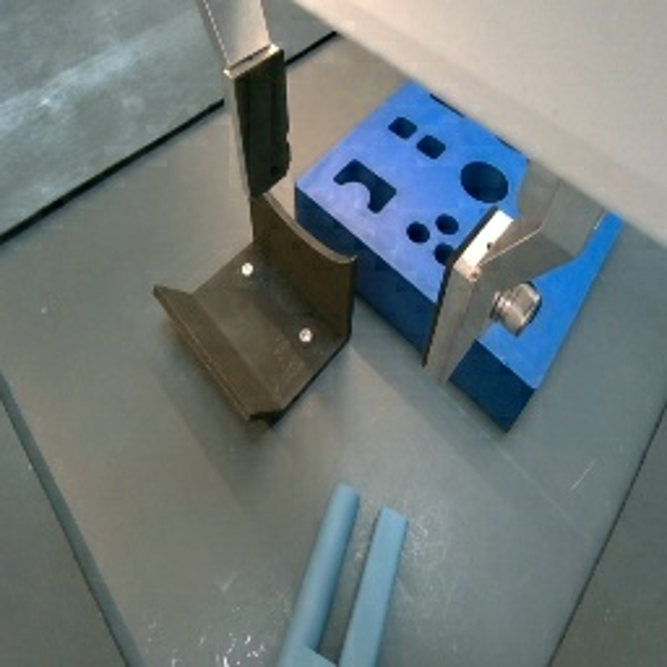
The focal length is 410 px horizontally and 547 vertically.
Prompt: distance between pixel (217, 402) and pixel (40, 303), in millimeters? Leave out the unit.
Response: 183

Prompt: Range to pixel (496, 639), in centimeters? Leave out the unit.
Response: 24.8

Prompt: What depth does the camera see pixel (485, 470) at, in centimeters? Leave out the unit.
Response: 29.6

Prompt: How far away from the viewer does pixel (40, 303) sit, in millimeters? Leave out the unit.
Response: 356

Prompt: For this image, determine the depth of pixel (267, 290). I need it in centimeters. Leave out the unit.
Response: 35.7

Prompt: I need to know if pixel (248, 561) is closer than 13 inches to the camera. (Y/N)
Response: Y

